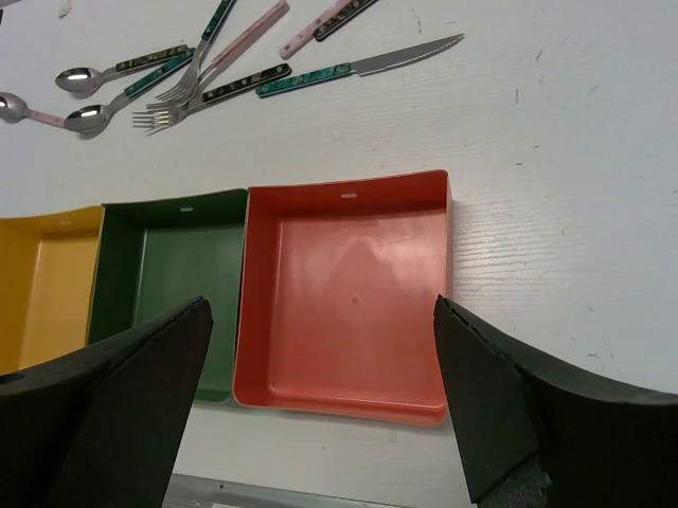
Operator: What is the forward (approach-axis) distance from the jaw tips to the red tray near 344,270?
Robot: 17.0 centimetres
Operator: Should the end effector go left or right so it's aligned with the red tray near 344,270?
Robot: right
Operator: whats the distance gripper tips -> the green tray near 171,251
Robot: 38.9 centimetres
